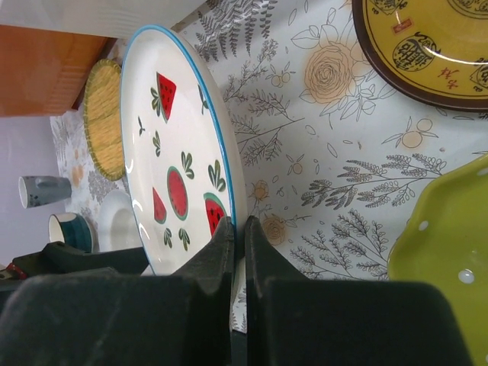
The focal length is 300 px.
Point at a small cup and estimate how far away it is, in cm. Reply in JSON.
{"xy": [43, 190], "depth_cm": 62.7}
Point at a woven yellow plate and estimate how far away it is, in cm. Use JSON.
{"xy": [102, 110], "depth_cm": 47.7}
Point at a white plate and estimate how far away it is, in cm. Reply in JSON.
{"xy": [185, 177], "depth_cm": 21.0}
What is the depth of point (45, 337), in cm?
3.0
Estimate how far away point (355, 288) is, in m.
0.033
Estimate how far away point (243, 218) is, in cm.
13.4
